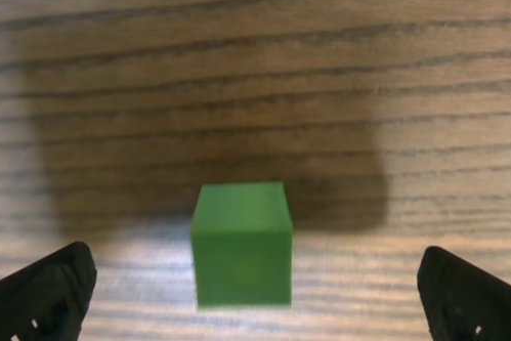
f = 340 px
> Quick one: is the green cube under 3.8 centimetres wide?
Yes.
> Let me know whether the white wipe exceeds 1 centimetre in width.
No white wipe in view, so I can't say.
